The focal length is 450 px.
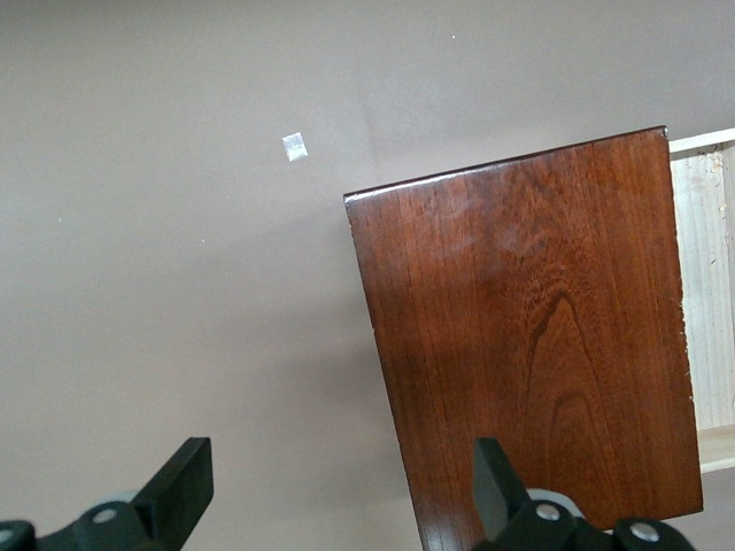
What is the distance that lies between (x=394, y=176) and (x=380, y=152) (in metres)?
0.034

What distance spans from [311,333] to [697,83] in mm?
563

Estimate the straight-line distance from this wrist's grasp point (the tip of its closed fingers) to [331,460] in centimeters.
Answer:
49.1

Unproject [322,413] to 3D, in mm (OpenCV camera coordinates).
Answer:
(-67, 181, 604)

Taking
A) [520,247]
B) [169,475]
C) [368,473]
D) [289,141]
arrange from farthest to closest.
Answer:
[368,473]
[289,141]
[520,247]
[169,475]

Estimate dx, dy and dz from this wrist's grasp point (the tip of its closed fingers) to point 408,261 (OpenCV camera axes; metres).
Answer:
(0.040, -0.078, 0.194)

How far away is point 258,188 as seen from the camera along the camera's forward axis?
0.553 meters

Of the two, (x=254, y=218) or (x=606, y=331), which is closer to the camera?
(x=606, y=331)

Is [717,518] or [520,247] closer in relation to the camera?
[520,247]

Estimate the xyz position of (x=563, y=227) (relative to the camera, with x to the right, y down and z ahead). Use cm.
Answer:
(15.3, -4.2, 35.4)

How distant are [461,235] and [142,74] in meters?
0.442

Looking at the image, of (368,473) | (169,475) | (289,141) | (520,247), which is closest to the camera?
(169,475)

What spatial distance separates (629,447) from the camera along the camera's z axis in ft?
1.268

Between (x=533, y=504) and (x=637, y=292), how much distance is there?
1.029ft

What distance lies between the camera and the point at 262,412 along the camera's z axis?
1.981ft

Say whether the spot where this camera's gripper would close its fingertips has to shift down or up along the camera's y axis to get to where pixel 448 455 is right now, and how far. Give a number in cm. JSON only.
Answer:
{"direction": "down", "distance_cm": 9.0}

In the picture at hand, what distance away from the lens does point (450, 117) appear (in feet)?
1.763

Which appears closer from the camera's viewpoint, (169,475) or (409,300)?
(169,475)

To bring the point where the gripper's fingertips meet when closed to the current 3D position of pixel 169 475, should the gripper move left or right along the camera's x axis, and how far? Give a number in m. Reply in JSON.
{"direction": "left", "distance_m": 0.046}

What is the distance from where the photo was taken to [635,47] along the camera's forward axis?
0.522 meters

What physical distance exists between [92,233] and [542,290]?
53.9cm

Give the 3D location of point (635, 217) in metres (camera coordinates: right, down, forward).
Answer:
(0.211, -0.050, 0.352)

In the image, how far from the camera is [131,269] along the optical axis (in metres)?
0.571

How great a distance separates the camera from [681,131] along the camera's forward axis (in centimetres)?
53.8

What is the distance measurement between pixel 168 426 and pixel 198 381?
80 mm

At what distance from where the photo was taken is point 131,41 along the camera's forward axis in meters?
0.524

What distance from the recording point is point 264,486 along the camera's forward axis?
62.2cm
